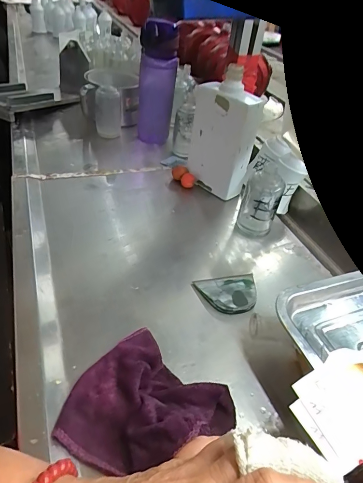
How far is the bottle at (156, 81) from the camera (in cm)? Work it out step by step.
Opposite edges: (160, 18), (156, 144)
Physical span ≈ 26.9 cm
Apparent span = √((160 - 156)² + (144 - 18)²) = 126 px
Focal length ≈ 340 px
Distance from the camera = focal length · physical span / apparent span = 340 · 26.9 / 126 = 72.6 cm
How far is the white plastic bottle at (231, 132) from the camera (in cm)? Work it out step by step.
Opposite edges: (240, 65), (205, 189)
Physical span ≈ 22.6 cm
Apparent span = √((240 - 205)² + (189 - 65)²) = 129 px
Distance from the camera = focal length · physical span / apparent span = 340 · 22.6 / 129 = 59.6 cm
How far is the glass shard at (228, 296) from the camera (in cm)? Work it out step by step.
Opposite edges: (191, 286), (253, 278)
Physical span ≈ 8.1 cm
Apparent span = √((253 - 191)² + (286 - 278)²) = 63 px
Distance from the camera = focal length · physical span / apparent span = 340 · 8.1 / 63 = 43.7 cm
